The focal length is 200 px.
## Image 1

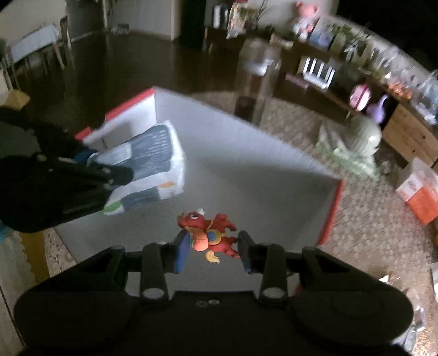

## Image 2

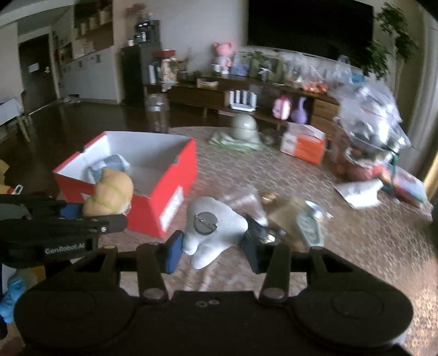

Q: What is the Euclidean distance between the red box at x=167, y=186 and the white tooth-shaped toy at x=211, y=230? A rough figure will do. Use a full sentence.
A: From the red box at x=167, y=186 to the white tooth-shaped toy at x=211, y=230 it is 24 cm.
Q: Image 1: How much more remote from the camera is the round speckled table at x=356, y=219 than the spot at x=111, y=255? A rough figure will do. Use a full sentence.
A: How much farther the round speckled table at x=356, y=219 is than the spot at x=111, y=255 from the camera: 21 cm.
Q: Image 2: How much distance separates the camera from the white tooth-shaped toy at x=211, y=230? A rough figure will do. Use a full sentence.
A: Seen from the camera, the white tooth-shaped toy at x=211, y=230 lies at a depth of 14 cm.
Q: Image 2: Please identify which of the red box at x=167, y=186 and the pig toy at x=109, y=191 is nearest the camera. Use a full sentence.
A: Of the red box at x=167, y=186 and the pig toy at x=109, y=191, the one in front from the camera's view is the pig toy.
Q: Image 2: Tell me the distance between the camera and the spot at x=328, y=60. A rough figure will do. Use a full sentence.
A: In camera coordinates, the spot at x=328, y=60 has a depth of 136 cm.
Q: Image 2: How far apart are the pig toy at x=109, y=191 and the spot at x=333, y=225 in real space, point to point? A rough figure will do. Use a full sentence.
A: The estimated distance from the spot at x=333, y=225 to the pig toy at x=109, y=191 is 42 cm.
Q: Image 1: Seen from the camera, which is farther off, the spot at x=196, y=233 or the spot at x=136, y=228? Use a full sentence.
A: Of the spot at x=196, y=233 and the spot at x=136, y=228, the more distant from the viewpoint is the spot at x=136, y=228.
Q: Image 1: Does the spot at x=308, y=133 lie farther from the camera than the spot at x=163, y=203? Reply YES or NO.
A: YES
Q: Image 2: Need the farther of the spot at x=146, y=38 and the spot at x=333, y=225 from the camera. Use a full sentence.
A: From the camera's viewpoint, the farther of the spot at x=146, y=38 and the spot at x=333, y=225 is the spot at x=146, y=38.
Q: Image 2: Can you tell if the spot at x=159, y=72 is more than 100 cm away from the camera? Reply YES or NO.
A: YES
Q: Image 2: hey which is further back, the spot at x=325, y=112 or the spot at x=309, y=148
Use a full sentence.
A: Between the spot at x=325, y=112 and the spot at x=309, y=148, the object deeper in the scene is the spot at x=325, y=112.
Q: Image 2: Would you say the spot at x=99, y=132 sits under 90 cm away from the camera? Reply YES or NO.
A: NO
